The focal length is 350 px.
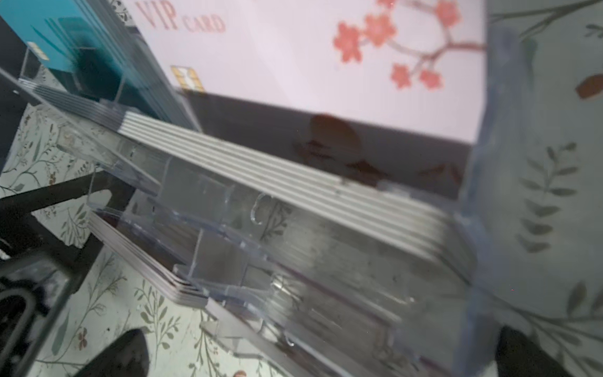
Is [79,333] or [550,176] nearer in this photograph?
[550,176]

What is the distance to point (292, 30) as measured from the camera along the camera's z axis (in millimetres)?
68

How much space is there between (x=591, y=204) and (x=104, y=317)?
293 millimetres

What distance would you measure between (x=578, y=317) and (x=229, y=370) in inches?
6.10

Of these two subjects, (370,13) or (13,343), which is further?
(13,343)

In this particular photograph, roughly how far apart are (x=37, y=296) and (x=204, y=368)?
0.102 meters

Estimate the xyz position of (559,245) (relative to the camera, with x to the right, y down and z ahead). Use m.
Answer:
(0.085, 0.017, 0.113)

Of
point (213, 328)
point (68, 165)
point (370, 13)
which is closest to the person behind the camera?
point (370, 13)

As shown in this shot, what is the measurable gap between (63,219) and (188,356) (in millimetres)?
207

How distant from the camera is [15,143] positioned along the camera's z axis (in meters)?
0.460

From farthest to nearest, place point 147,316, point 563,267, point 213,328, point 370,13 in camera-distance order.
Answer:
1. point 147,316
2. point 213,328
3. point 563,267
4. point 370,13

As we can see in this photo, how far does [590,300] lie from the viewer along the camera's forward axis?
0.352ft

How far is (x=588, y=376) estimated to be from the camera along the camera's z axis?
0.106 m

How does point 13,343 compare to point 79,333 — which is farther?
point 79,333

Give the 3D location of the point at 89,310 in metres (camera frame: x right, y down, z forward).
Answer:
(-0.156, 0.083, 0.285)

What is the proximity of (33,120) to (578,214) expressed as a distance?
0.529 meters

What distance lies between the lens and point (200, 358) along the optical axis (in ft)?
0.677

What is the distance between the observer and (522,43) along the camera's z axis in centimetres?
12.6

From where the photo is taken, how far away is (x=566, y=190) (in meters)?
0.113

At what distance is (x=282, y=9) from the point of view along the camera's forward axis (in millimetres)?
67

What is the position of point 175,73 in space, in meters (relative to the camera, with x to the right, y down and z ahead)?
(-0.036, -0.032, 0.102)

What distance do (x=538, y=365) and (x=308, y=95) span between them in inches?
3.08

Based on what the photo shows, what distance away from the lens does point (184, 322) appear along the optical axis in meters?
0.219
